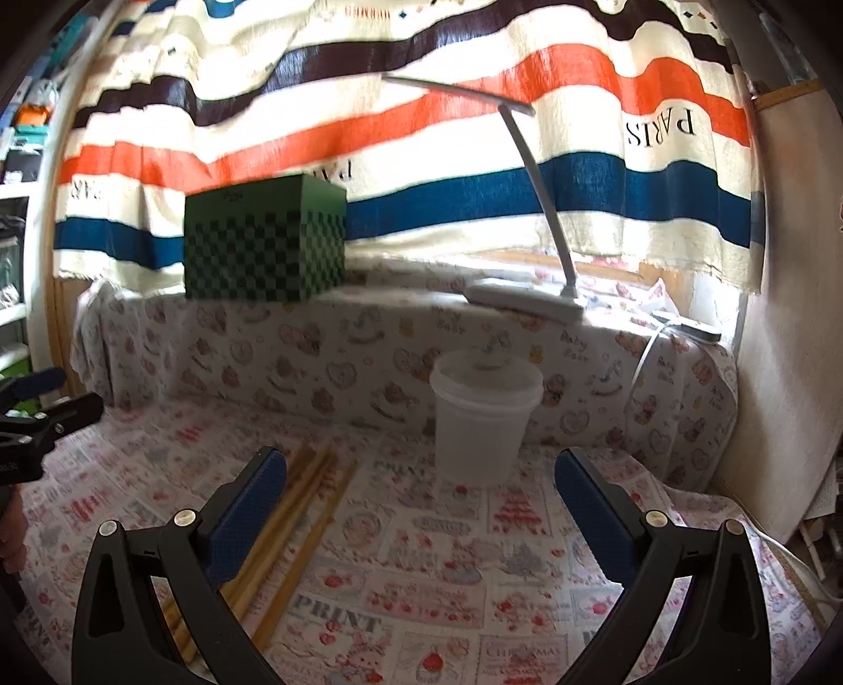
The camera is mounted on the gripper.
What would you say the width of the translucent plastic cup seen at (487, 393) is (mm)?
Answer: 75 millimetres
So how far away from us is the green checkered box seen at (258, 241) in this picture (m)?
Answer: 0.285 metres
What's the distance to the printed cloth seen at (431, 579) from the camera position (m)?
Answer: 0.175 metres
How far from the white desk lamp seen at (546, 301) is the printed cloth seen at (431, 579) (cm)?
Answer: 26.2 centimetres
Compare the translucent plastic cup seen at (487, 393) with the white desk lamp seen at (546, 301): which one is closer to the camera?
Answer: the translucent plastic cup
